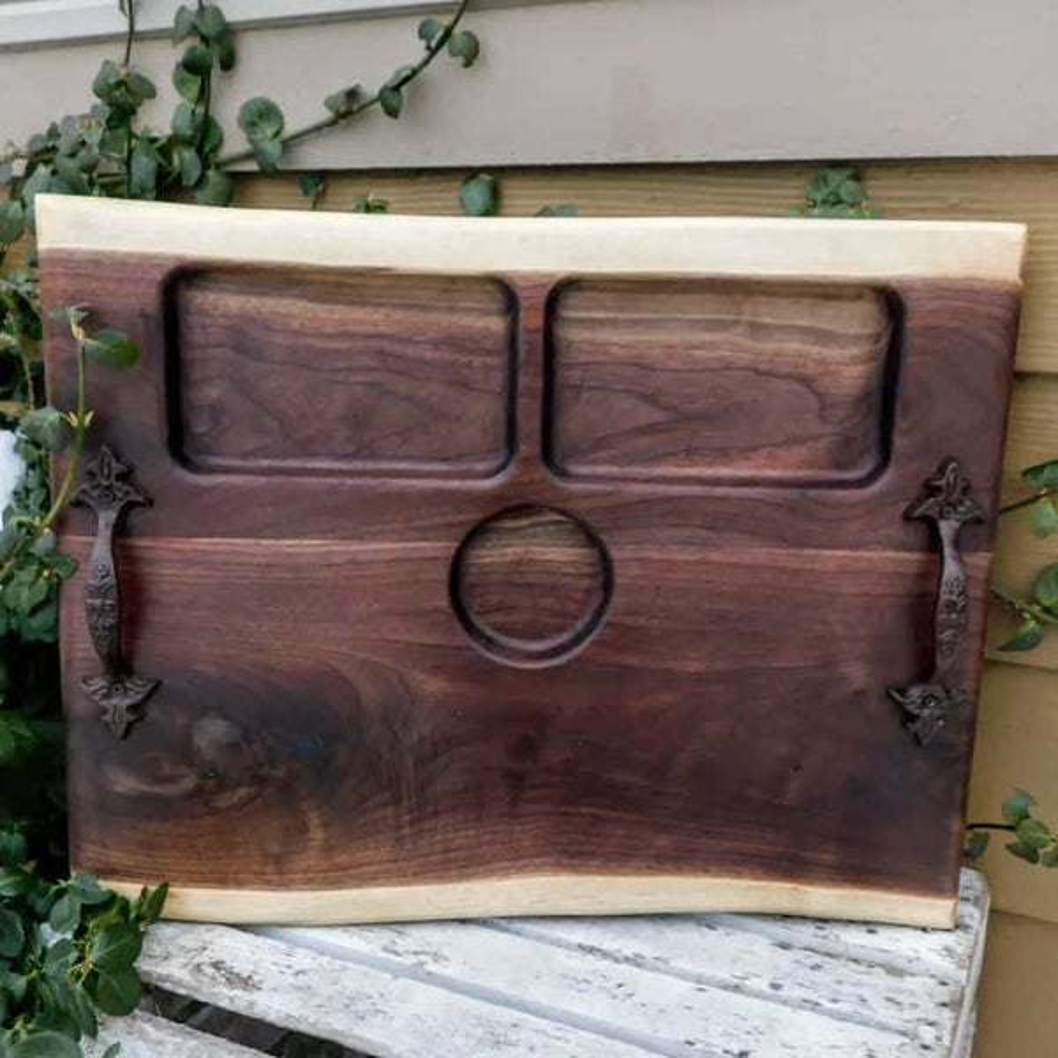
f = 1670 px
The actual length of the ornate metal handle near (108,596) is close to 0.155 m.
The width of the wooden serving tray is 0.484 m.
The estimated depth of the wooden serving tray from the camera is 0.903 m.
